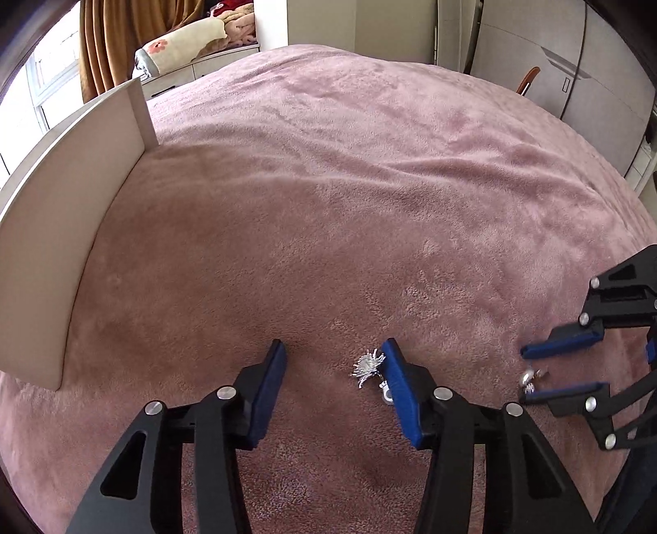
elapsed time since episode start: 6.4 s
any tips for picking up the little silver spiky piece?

grip gently, don't bend the spikes

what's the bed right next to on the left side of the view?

The bed is next to a curved, cream-coloured headboard.

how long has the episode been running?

It has been running for 6.4 s.

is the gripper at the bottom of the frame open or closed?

open

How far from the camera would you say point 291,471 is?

Looks like 0.086 m.

